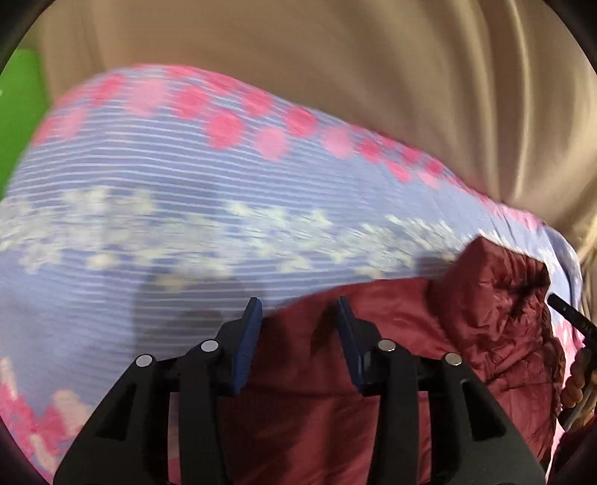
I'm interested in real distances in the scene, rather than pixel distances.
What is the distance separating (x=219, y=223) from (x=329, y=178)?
0.324 ft

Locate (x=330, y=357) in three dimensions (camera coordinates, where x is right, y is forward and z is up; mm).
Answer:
(18, 119, -62)

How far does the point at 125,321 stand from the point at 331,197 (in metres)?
0.176

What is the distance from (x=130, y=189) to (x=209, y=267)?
0.073 metres

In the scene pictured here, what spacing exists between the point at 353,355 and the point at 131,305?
125 millimetres

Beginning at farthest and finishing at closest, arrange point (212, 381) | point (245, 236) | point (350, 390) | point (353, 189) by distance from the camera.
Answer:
point (353, 189) → point (245, 236) → point (350, 390) → point (212, 381)

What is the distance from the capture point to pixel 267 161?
6.53 inches

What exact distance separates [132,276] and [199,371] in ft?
0.283

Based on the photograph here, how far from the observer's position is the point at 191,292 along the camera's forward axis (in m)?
0.128

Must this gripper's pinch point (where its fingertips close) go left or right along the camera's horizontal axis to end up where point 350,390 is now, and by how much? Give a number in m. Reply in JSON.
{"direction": "right", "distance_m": 0.030}

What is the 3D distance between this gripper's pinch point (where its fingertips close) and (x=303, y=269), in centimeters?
3.7

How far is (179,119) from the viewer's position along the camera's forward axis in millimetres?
130

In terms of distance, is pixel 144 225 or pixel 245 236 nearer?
pixel 144 225

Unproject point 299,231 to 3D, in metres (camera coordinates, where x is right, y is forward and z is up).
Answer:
(0.001, 0.169, 0.012)

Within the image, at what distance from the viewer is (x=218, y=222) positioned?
145 millimetres

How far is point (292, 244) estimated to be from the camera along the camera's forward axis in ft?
0.539

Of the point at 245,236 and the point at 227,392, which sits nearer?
the point at 227,392

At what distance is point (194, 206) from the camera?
0.138 metres

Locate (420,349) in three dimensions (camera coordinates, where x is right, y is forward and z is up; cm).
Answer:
(8.4, 13.2, -7.1)

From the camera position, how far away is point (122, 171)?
108mm

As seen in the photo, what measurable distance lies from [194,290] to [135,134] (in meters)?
0.113

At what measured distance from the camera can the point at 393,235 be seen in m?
0.192

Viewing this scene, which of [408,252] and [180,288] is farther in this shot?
[408,252]

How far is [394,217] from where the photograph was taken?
20.0 centimetres

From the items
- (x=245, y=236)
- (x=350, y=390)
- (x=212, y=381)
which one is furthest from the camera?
(x=245, y=236)

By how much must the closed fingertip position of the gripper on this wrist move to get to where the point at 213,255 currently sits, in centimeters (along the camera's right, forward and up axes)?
(-5.4, 1.0, 3.0)

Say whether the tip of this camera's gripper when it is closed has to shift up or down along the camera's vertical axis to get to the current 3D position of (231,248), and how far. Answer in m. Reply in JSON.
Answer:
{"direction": "up", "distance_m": 0.034}
